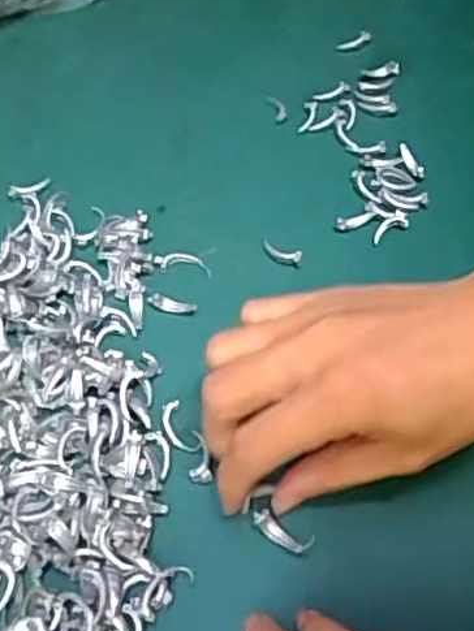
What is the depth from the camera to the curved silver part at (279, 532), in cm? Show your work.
Opposite edges: (253, 514), (307, 552)
True size across the line of sight: about 2.4 cm
Apparent size = sqrt((307 - 253)^2 + (552 - 514)^2) = 66 px
Focal length: about 780 px
Depth = focal length * true size / apparent size = 780 * 2.4 / 66 = 28.4 cm
